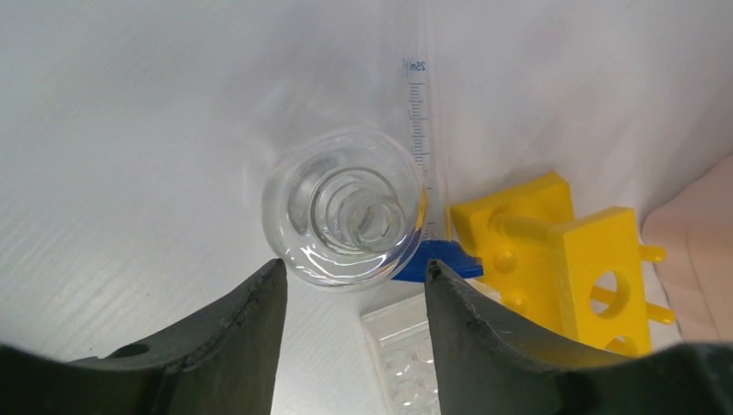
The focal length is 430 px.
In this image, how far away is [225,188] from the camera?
0.725 ft

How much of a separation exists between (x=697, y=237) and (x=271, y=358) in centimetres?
26.8

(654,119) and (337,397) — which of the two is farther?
(654,119)

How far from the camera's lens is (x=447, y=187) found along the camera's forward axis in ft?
0.843

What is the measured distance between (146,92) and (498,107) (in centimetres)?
19.6

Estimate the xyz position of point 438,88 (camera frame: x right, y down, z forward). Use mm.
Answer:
(42, -69, 250)

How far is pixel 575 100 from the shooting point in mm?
278

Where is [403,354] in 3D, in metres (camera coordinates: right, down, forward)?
(0.022, 0.088, 0.251)

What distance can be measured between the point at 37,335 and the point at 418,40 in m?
0.251

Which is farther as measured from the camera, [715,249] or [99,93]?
[715,249]

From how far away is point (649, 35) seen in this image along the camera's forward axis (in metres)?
0.290

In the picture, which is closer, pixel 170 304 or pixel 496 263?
pixel 170 304

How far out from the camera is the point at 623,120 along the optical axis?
0.291m

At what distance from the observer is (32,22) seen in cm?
19.1

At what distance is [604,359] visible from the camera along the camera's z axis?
64 mm

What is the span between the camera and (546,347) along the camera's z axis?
74 mm

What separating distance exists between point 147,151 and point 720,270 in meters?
0.326
